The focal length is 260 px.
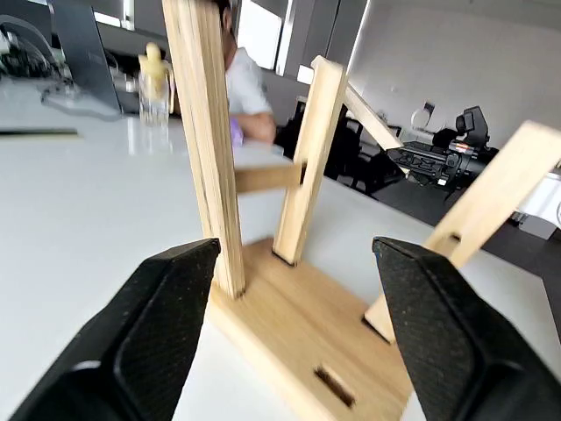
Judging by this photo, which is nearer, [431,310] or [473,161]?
[431,310]

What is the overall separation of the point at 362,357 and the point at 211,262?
0.666 feet

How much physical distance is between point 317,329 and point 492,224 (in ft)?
0.563

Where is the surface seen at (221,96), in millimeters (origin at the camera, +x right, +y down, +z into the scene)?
(-42, -83, 168)

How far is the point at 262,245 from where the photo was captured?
0.355 meters

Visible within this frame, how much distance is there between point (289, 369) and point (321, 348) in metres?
0.037

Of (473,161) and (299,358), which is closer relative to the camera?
(299,358)

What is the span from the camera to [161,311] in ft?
0.200

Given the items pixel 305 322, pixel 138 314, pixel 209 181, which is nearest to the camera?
pixel 138 314

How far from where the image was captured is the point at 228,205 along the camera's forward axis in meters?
0.201

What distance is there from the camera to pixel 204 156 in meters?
0.184

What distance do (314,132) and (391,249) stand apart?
0.682 feet

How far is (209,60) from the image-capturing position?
0.510 feet

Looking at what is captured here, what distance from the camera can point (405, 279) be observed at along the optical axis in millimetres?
75

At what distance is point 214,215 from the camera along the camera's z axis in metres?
0.204

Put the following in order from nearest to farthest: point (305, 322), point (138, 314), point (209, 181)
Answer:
point (138, 314)
point (209, 181)
point (305, 322)

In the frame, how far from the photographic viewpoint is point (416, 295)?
6.9 centimetres

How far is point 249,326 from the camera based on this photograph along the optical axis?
24.0cm

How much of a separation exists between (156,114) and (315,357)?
30.76 inches

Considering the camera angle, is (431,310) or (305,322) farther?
(305,322)

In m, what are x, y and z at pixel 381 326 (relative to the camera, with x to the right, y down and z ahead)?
(0.093, 0.099, 0.266)

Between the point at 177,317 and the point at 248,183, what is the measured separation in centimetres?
16.9

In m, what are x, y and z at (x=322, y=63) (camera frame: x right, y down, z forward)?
(0.032, -0.154, 0.250)
